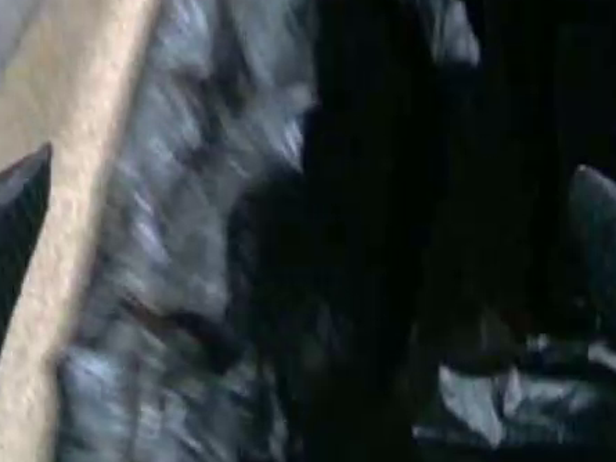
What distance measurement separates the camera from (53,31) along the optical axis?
0.448 metres

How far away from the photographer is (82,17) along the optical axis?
44.9cm

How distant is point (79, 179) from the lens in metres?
0.406

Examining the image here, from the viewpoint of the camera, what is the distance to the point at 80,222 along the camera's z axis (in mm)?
400

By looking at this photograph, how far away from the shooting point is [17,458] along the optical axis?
347 millimetres

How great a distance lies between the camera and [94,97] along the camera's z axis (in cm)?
42.4
